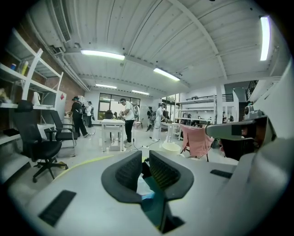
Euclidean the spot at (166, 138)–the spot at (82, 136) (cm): 382
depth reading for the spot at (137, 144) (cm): 241
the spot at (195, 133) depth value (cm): 117
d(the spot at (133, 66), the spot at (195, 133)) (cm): 326
